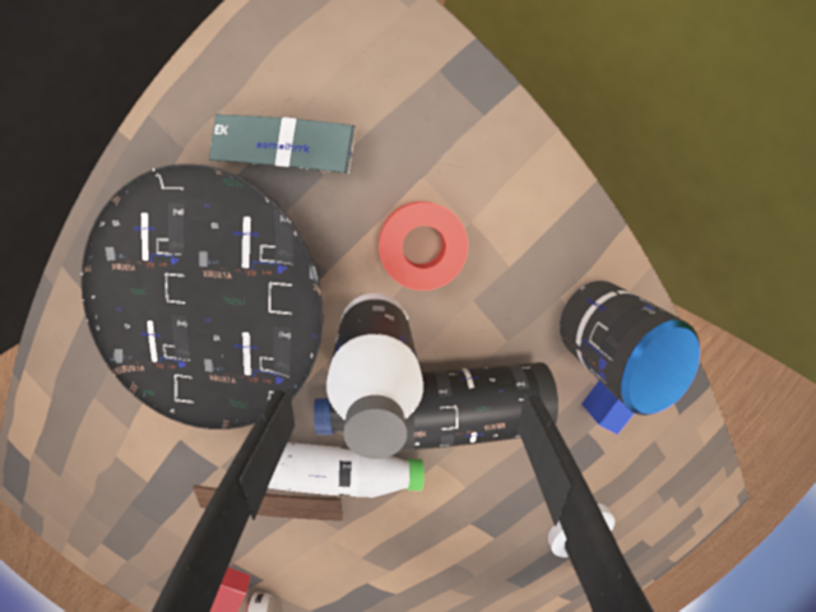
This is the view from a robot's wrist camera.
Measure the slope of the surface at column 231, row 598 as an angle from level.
Around 0 degrees
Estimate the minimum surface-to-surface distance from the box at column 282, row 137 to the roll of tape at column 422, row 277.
Around 4.4 cm
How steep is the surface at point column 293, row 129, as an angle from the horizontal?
Around 0 degrees
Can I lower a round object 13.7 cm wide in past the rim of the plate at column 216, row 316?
Yes
